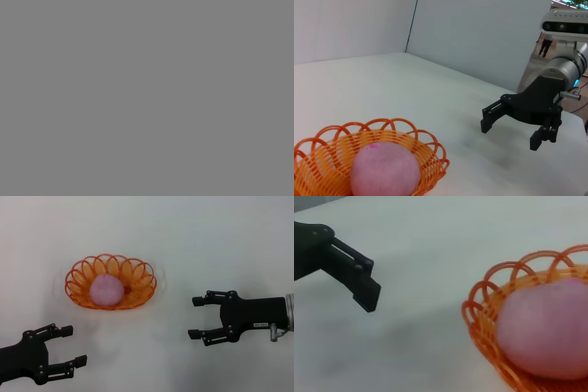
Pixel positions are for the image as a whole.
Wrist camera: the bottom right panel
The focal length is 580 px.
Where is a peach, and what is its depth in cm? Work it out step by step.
Position in the image: (553, 329)
Endpoints: (542, 285), (564, 379)
Apparent size = sqrt((564 - 542)**2 + (379 - 285)**2) = 97 px
True size ~ 5.2 cm
Distance from the camera = focal length * true size / apparent size = 580 * 5.2 / 97 = 31.1 cm
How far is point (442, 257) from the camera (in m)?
0.550
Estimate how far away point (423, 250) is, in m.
0.577
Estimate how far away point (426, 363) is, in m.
0.387
